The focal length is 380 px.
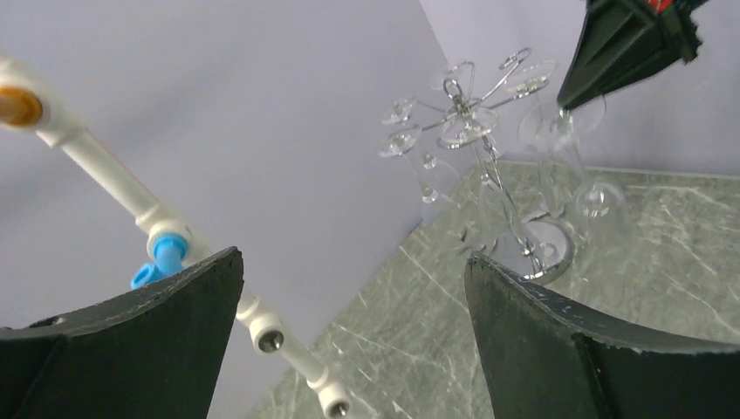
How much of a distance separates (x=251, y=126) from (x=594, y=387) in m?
0.719

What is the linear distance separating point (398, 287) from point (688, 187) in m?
0.551

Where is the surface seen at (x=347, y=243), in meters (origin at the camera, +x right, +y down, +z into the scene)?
(-0.049, 0.073, 0.861)

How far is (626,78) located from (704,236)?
1.340 ft

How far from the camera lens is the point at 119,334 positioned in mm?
75

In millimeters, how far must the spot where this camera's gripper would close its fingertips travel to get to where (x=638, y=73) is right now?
292

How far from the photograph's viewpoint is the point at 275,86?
28.20 inches

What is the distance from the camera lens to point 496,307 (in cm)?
11.2

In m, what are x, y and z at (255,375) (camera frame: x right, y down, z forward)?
(-0.239, 0.343, 0.785)

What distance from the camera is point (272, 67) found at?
707 mm

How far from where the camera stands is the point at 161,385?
0.295ft

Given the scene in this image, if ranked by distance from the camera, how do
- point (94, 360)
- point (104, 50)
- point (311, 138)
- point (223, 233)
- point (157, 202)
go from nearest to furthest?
point (94, 360) → point (157, 202) → point (104, 50) → point (223, 233) → point (311, 138)

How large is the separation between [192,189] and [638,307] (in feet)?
2.398

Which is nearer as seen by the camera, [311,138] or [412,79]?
[311,138]

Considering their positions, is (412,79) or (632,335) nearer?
(632,335)

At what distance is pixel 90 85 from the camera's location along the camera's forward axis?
569 mm

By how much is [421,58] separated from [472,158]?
30.4 cm

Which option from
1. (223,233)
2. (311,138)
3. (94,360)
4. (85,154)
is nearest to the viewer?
(94,360)

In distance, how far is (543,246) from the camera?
2.189 feet

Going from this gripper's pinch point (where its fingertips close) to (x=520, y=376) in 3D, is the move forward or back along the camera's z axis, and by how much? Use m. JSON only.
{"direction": "back", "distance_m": 0.055}

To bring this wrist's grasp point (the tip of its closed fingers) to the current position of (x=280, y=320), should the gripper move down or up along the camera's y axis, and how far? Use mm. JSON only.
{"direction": "down", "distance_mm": 107}

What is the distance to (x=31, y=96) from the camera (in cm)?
27.5

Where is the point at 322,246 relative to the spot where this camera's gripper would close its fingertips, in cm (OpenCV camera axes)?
(-9.6, 5.8, 67.8)

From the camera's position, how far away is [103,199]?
602mm

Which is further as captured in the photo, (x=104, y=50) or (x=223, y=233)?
(x=223, y=233)

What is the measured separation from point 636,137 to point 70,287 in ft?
3.363

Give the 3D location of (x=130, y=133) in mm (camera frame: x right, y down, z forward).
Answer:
(-388, -127, 607)
